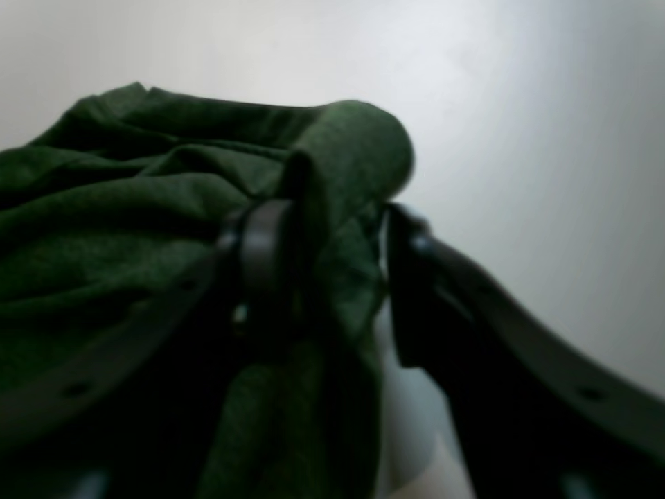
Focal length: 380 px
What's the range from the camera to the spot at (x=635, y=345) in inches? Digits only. 4.9
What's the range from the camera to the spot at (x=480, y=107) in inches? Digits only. 5.8
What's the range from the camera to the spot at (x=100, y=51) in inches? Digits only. 6.9
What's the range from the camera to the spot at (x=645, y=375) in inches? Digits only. 4.8
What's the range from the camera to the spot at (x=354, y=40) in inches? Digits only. 6.3
